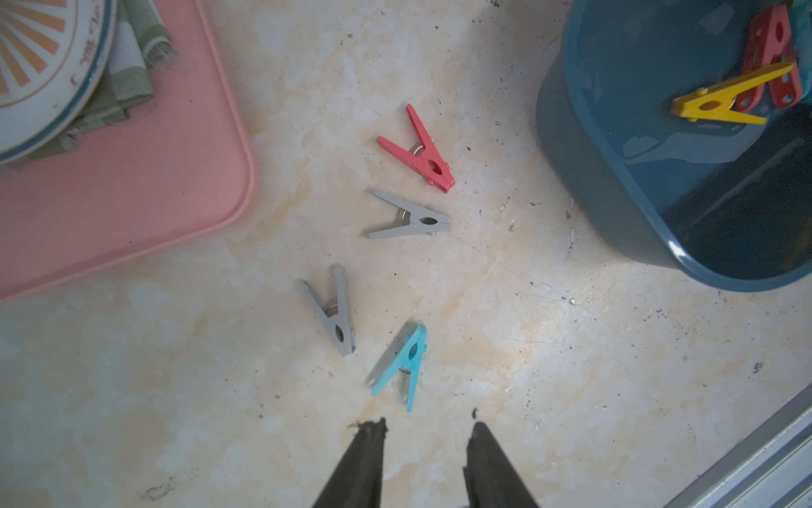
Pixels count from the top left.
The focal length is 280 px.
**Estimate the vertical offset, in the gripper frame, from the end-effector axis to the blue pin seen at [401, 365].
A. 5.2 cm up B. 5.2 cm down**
B

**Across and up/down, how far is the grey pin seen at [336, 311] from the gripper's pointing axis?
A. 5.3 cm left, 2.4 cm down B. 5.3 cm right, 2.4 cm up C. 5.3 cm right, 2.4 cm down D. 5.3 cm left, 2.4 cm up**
A

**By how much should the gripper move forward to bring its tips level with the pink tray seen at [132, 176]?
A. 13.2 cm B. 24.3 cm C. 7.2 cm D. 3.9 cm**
A

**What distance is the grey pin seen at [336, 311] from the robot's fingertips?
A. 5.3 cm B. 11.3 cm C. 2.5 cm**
B

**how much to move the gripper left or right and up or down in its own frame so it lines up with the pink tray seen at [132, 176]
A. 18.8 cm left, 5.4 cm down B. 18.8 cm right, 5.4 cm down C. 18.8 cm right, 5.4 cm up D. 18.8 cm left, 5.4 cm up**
D

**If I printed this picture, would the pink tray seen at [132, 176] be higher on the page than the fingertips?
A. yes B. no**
A

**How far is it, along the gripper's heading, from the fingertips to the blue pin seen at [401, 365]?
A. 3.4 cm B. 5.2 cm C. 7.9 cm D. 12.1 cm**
C

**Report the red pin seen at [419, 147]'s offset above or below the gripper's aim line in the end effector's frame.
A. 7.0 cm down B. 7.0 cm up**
B

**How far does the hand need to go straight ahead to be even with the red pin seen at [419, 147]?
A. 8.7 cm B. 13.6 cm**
B

